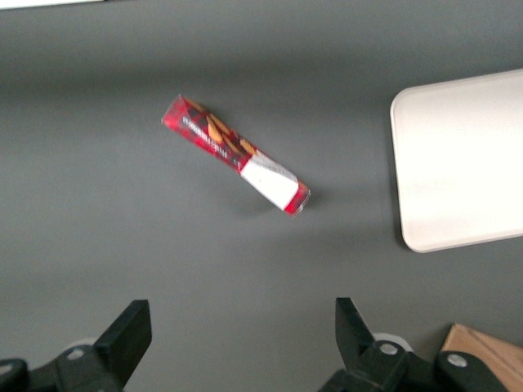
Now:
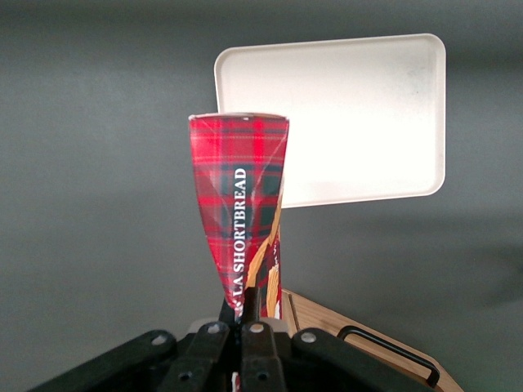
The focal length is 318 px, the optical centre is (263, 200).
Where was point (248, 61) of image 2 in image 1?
[422, 99]
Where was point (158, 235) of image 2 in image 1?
[330, 281]
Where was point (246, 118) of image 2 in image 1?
moved
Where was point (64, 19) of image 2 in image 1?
[236, 73]
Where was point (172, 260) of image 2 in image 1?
hidden
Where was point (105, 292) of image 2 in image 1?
[277, 342]
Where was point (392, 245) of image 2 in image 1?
out of view
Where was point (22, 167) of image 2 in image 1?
[193, 225]
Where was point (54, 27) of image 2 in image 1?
[225, 82]
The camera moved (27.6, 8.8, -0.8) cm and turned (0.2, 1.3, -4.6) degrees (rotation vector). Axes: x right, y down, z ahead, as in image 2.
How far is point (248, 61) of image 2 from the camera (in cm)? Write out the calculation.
Same point in image 1: (422, 99)
Lens distortion: small
Corrected for the turn = (422, 99) rotated by (-0.2, -1.3, 4.6) degrees = (420, 114)
Shift in x = 420 - 248 = 172 px
Pixels from centre = 420 - 263 = 157 px
Depth = (focal length * move right - pixels from centre * move ahead) / shift = (318 * 27.6 - 157 * (-0.8)) / 172 = (8776.8 - (-125.6)) / 172 = 8902.4 / 172 = 51.8 cm
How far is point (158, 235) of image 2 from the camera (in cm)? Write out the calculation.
Same point in image 1: (330, 281)
Lens distortion: small
Corrected for the turn = (330, 281) rotated by (-0.2, -1.3, 4.6) degrees = (316, 287)
Shift in x = 316 - 158 = 158 px
Pixels from centre = 316 - 263 = 53 px
Depth = (focal length * move right - pixels from centre * move ahead) / shift = (318 * 27.6 - 53 * (-0.8)) / 158 = (8776.8 - (-42.4)) / 158 = 8819.2 / 158 = 55.8 cm
